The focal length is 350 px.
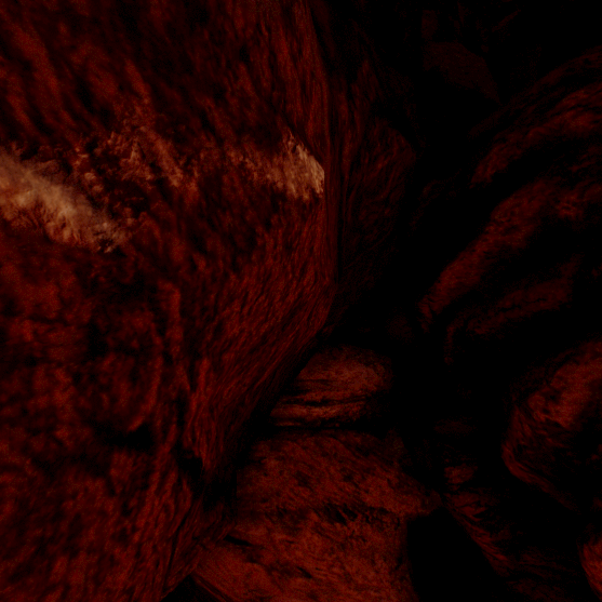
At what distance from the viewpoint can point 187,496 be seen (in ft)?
8.99

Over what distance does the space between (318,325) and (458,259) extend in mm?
3007

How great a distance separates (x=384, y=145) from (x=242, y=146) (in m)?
3.54

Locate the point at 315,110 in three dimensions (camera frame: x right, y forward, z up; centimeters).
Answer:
(13, 336, 184)

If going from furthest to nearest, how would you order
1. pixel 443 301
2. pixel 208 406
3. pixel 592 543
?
pixel 443 301 → pixel 592 543 → pixel 208 406

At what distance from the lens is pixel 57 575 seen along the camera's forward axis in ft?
5.71

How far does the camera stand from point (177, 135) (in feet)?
6.49

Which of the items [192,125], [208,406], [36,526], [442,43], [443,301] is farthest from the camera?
[442,43]

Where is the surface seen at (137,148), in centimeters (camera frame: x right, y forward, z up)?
(-85, 178, 79)

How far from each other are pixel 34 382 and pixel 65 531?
2.79 feet

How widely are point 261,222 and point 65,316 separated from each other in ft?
4.64

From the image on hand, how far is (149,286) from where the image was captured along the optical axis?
1825mm

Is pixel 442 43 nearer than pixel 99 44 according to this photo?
No

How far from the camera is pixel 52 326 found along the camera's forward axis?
148 centimetres

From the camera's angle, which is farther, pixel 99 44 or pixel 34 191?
pixel 99 44

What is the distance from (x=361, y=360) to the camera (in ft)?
26.1

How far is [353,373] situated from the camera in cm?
776

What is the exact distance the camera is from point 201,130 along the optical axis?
2105 mm

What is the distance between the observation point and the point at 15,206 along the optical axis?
1307mm

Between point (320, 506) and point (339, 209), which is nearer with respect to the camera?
point (339, 209)

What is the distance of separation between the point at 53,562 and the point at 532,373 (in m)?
4.97

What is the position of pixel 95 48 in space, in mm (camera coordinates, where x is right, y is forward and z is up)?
(-999, 1661, 1229)

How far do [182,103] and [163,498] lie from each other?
2.62 m
